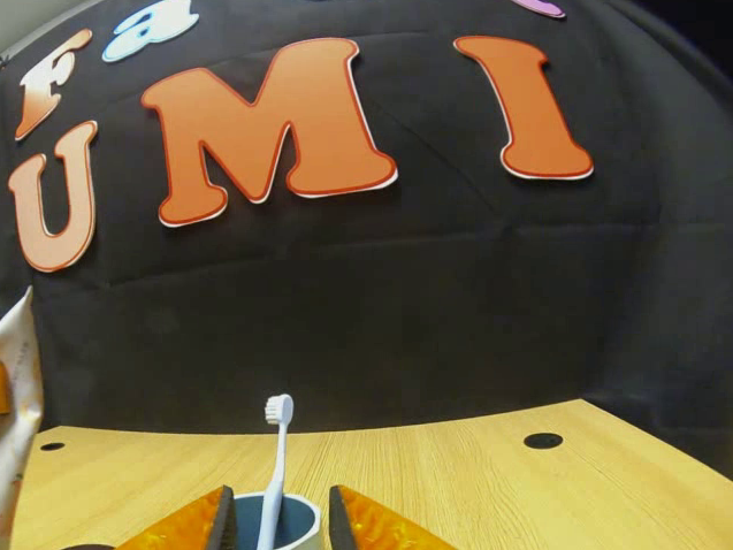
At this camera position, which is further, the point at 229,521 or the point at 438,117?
the point at 438,117

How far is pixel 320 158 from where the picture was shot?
1.541 feet

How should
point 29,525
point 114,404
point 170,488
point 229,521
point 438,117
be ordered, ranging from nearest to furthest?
point 229,521 < point 29,525 < point 170,488 < point 438,117 < point 114,404

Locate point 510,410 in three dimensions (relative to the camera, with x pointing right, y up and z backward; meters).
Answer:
(0.235, -0.219, -0.508)

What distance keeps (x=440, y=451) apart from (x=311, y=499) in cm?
17.6

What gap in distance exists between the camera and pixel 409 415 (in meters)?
0.513

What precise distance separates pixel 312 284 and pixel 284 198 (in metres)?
0.138

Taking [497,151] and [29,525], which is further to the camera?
[497,151]

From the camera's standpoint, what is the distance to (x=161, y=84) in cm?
46.5

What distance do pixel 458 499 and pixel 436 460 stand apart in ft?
0.309

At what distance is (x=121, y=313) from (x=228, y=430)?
29.1 cm

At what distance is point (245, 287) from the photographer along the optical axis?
1.625 ft

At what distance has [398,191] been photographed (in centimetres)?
47.6

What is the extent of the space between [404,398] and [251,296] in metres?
0.277

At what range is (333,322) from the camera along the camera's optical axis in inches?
19.60

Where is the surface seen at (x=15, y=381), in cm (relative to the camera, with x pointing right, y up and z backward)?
(-10.9, -3.4, -7.2)

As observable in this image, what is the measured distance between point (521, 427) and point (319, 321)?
33.0 centimetres

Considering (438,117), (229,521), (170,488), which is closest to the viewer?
(229,521)

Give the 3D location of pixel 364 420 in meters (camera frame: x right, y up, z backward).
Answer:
(0.004, -0.244, -0.516)

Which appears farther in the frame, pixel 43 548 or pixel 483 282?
pixel 483 282

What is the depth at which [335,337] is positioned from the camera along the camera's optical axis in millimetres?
500

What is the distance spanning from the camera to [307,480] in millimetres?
352

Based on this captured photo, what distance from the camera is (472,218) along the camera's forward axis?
1.563ft
